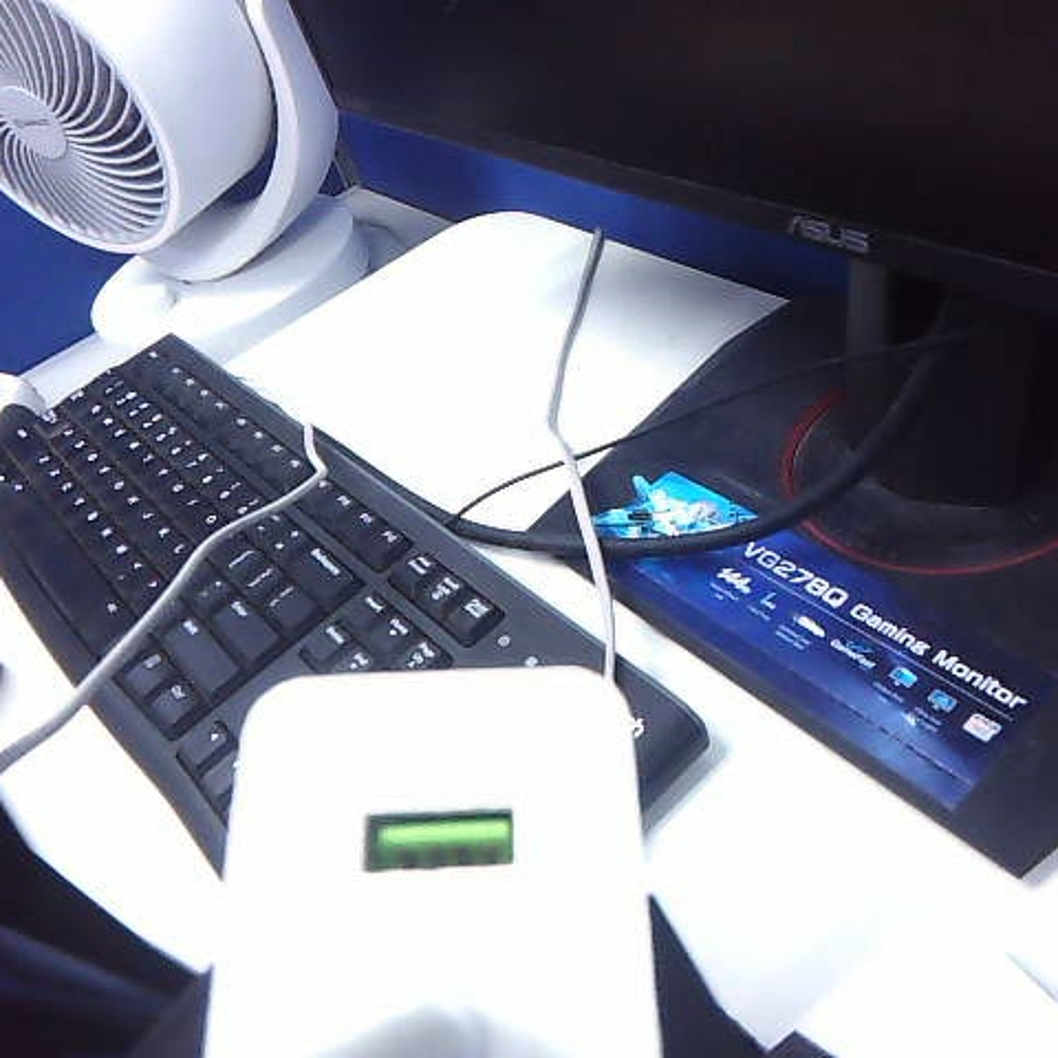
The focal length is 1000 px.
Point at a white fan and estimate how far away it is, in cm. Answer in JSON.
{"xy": [87, 122], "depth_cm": 60.9}
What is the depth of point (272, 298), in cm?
69.6
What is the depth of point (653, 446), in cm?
45.8
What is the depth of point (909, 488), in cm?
38.5
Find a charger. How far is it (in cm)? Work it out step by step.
Location: (433, 871)
Edge pixels: (225, 861), (638, 861)
Size in pixels = 638 - 225 = 413 px
True size ~ 3.5 cm
Distance = focal length * true size / size in pixels = 1000 * 3.5 / 413 = 8.5 cm
